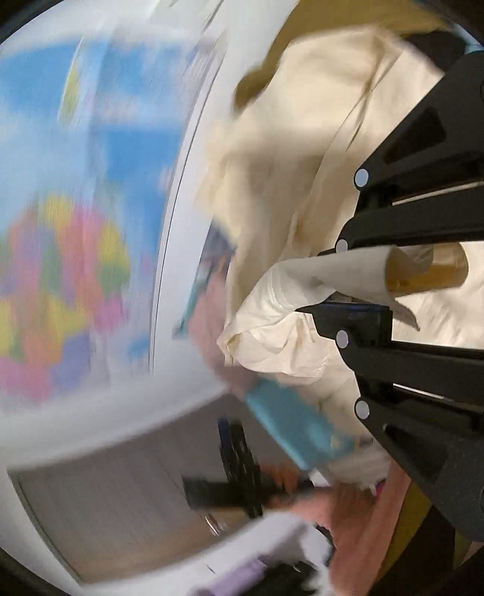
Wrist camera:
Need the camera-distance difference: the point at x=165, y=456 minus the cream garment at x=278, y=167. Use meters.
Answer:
The point at x=165, y=456 is 0.873 m farther back.
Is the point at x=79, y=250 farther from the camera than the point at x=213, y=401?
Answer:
No.
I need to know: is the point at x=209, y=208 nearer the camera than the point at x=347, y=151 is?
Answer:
No.
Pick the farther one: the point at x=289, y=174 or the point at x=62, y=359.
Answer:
The more distant is the point at x=62, y=359.
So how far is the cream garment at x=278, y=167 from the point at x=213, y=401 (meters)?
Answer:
About 1.613 m apart.
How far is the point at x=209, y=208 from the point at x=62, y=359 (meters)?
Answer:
About 0.452 m apart.
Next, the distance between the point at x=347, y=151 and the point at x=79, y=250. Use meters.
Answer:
0.373 m
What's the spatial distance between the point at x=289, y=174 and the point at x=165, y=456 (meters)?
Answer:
Approximately 1.595 m.
